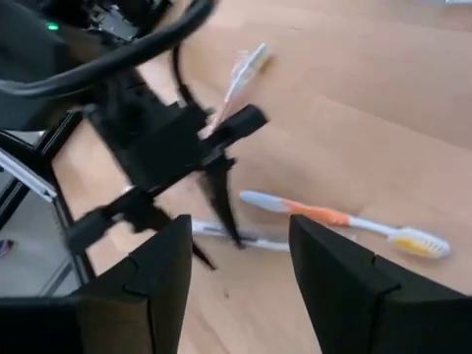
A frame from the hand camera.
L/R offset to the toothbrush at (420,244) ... 12.9 centimeters right
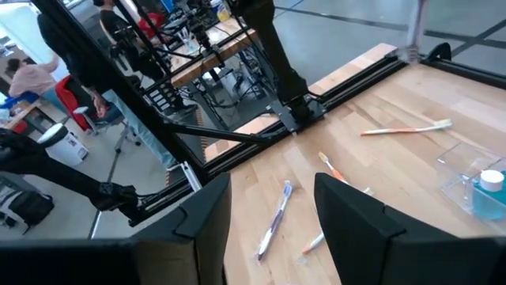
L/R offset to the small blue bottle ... 32.4 centimeters right
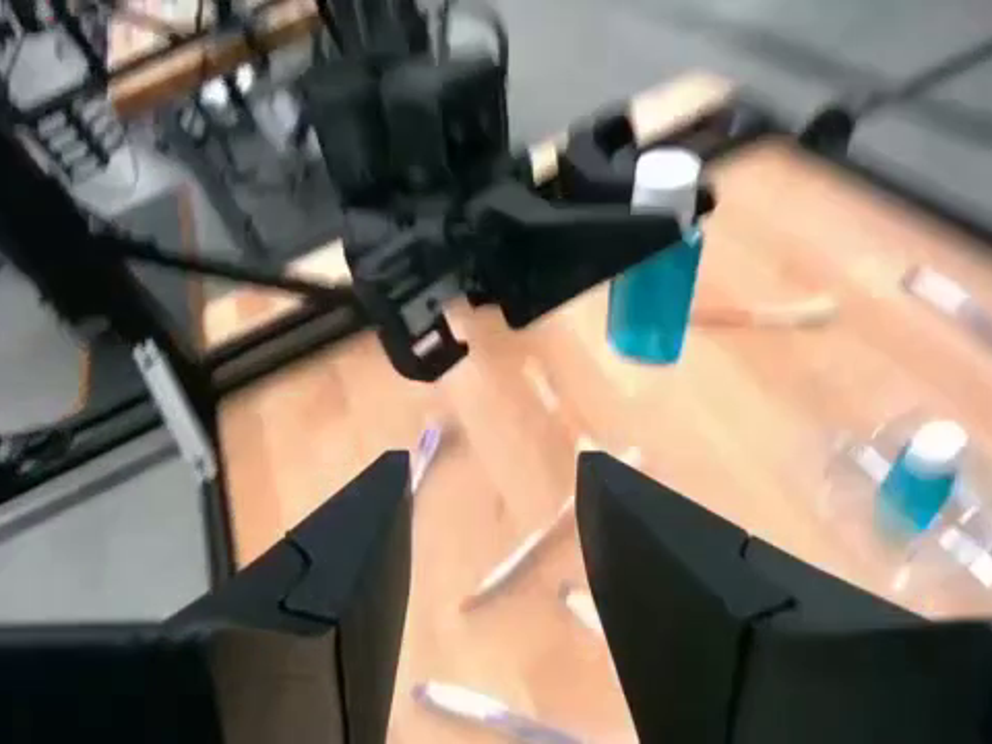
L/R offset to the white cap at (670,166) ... 7.7 centimeters right
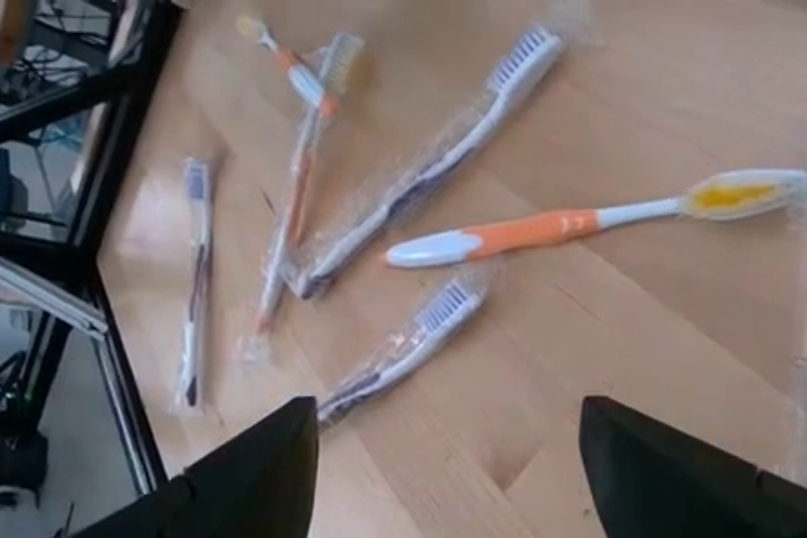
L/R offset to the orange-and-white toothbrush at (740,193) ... 8.7 centimeters right
